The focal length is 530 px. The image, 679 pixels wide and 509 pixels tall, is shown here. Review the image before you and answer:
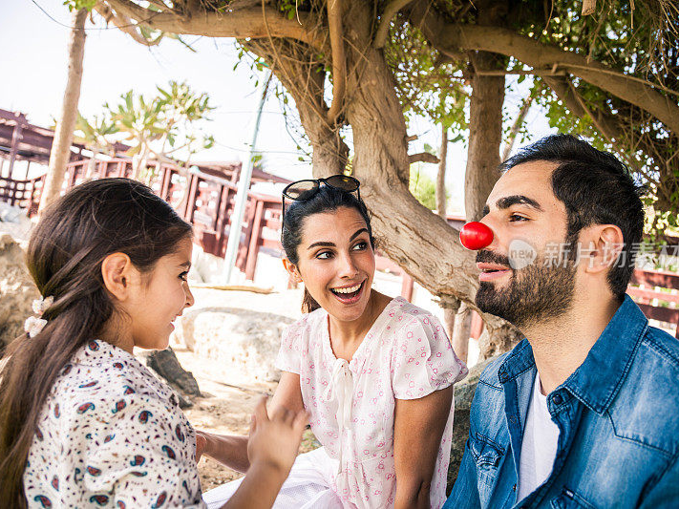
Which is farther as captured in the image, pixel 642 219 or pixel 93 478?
pixel 642 219

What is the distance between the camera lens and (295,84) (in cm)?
359

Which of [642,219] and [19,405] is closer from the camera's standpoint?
[19,405]

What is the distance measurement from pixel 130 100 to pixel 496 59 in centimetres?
1512

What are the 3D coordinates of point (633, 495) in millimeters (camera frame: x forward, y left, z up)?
(1290, -721, -590)

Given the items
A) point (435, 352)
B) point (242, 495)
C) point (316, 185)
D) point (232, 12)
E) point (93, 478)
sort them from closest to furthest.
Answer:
1. point (93, 478)
2. point (242, 495)
3. point (435, 352)
4. point (316, 185)
5. point (232, 12)

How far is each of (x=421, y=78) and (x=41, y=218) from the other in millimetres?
3309

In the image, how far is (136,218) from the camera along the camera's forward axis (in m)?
1.62

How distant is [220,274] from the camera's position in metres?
13.6

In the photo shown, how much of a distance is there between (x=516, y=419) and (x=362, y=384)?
0.62 m

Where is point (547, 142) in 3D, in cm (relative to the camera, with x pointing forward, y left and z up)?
(183, -73, 39)

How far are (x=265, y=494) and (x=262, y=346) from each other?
5.42 m

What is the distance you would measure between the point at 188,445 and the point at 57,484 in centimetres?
32

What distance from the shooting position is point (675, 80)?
10.6 feet

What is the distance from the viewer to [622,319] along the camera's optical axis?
1.52m

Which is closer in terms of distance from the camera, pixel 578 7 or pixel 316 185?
pixel 316 185

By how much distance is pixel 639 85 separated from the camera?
314 centimetres

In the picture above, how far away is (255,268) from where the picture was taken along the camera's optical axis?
11.8 m

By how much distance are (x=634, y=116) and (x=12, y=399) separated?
12.8ft

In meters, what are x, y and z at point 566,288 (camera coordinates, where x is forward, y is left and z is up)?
(1.66, -0.72, -0.11)

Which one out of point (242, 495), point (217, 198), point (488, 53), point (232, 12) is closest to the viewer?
point (242, 495)

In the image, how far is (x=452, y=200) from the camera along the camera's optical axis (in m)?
28.8

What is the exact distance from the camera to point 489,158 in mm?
4183
